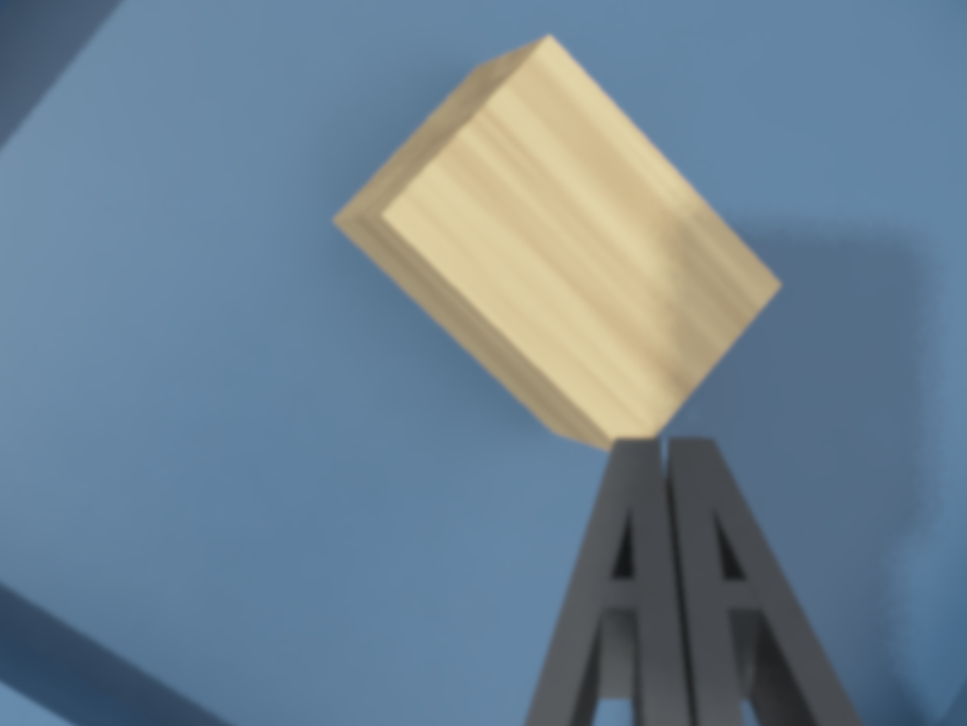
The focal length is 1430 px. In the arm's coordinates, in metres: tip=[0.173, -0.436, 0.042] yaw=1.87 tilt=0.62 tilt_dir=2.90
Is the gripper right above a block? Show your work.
Block: pixel (560, 248)
Spot straight below the gripper: (470, 406)
Offset right in the image ≈ 0.002 m
Offset up in the image ≈ 0.021 m
Image right, in the arm's axes = (cos(yaw), sin(yaw)) = (cos(1.87), sin(1.87)) = (-0.295, 0.956)
Image up, in the arm's axes = (-sin(yaw), cos(yaw)) = (-0.956, -0.295)
Move = offset right × image right + offset up × image up = 0.002 × (-0.295, 0.956) + 0.021 × (-0.956, -0.295) = (-0.021, -0.004) m
Target = tip + move = (0.173, -0.436) + (-0.021, -0.004) = (0.152, -0.440) m
Length of the move = √((-0.021)² + (-0.004)²) = 0.021 m
Lined up (within 0.02 m)? 0.021 ≥ 0.02, so no
